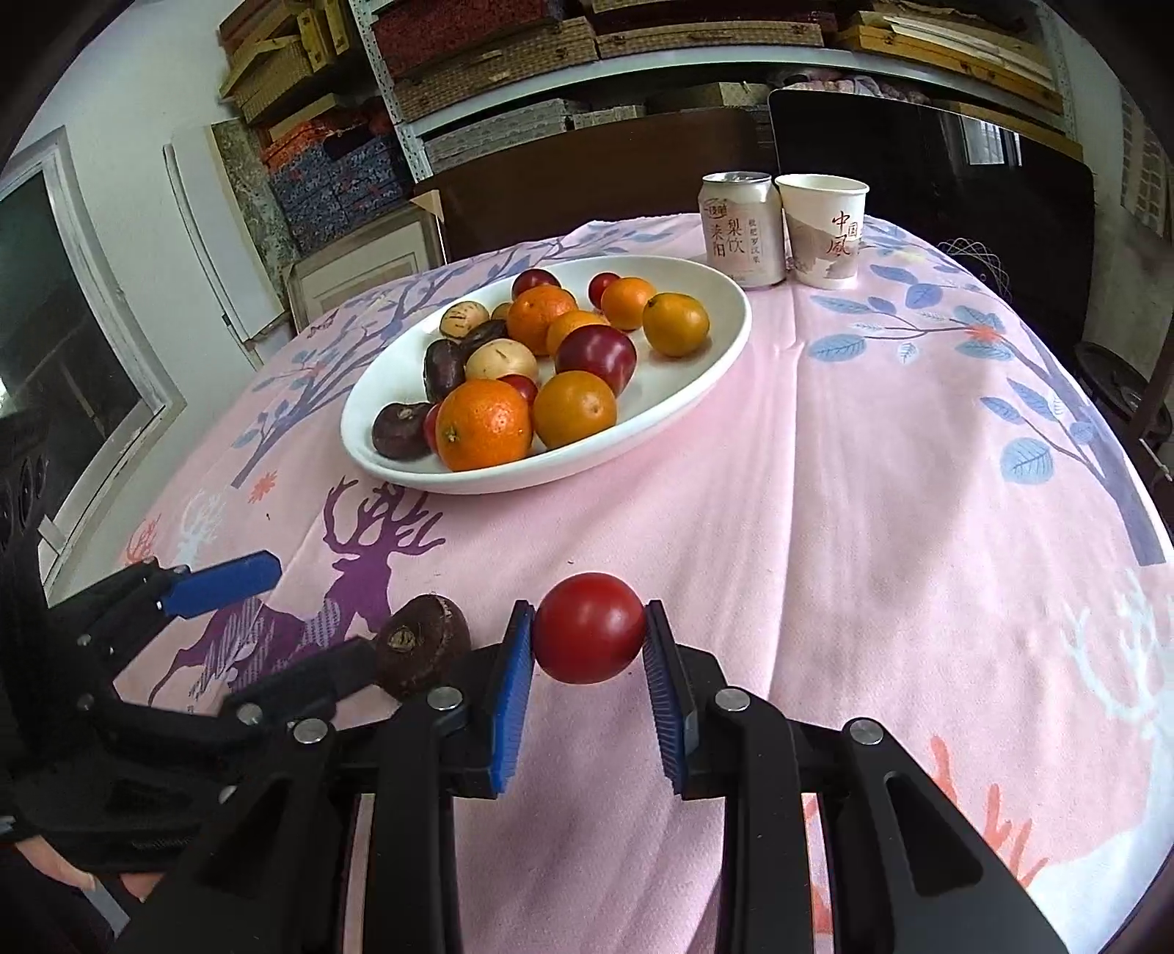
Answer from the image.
**Question:** Reading the image from right to left, which do you come to first, the red tomato at (588,624) or the paper cup?
**Answer:** the paper cup

**Question:** Does `assert z(the paper cup) <= z(the red tomato at (588,624))` pass, with z the distance along the camera's optical axis?
**Answer:** no

**Question:** If this photo were mirrored by mistake, on which side of the paper cup would the red tomato at (588,624) appear, right or left?
**Answer:** right

